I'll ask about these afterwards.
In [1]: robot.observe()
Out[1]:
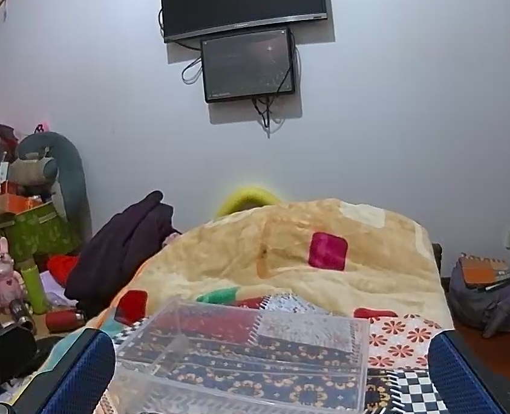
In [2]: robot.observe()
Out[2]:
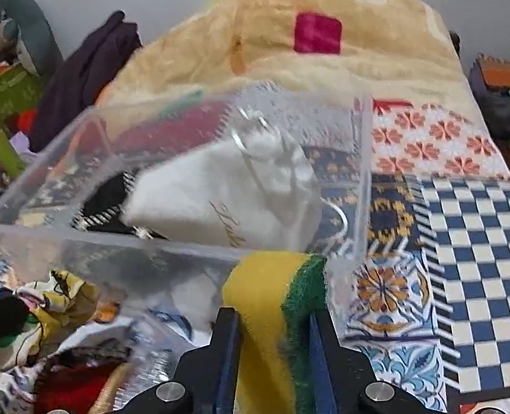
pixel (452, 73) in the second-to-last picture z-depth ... 1.39 m
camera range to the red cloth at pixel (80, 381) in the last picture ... 0.20 m
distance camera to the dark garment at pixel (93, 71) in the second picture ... 0.80 m
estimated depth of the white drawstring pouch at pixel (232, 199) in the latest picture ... 0.20 m
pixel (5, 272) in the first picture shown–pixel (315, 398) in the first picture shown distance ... 1.14 m
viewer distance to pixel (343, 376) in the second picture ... 0.08 m
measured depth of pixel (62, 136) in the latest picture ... 0.29 m
